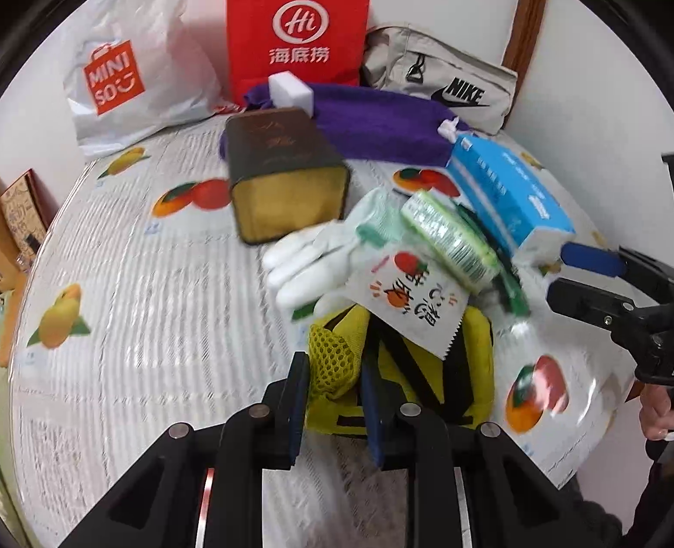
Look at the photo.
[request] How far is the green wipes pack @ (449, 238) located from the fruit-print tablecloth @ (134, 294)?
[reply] 222 millimeters.
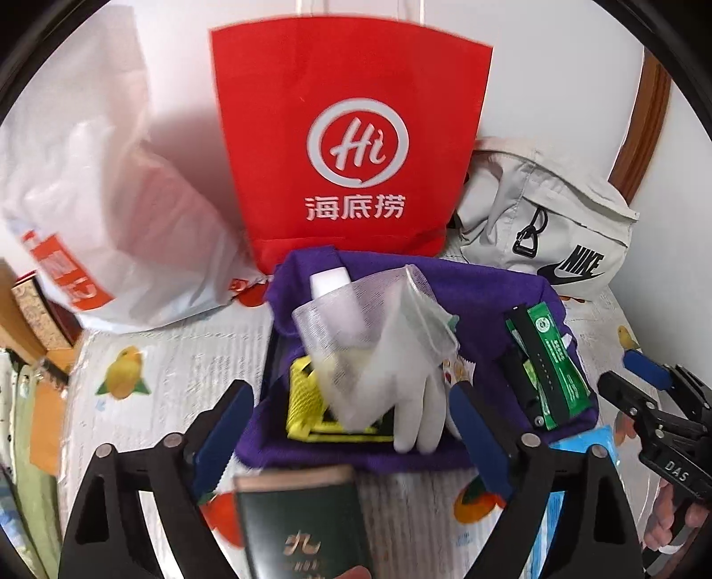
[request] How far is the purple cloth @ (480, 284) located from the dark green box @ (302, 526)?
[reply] 304 millimeters.
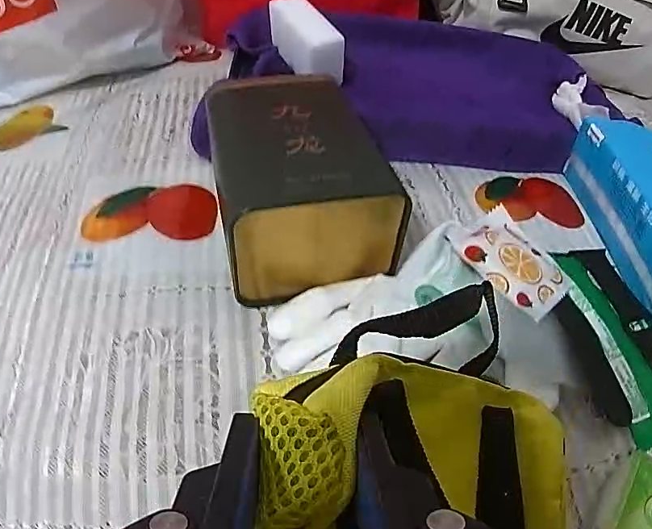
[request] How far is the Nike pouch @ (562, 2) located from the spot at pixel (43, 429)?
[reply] 573 millimeters.
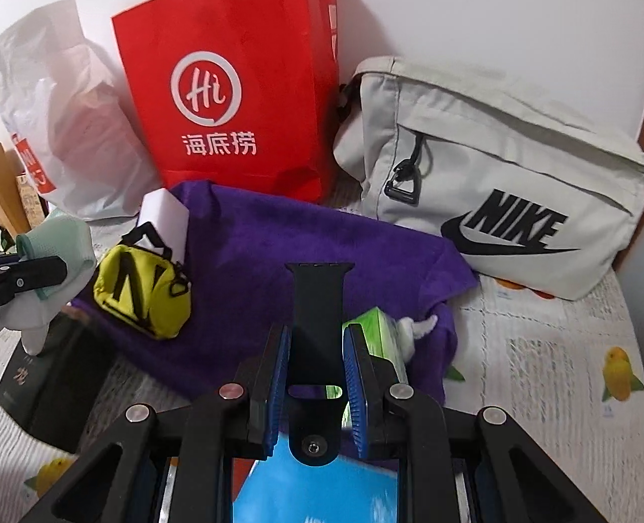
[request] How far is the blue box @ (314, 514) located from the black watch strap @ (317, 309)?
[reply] 105 millimeters.
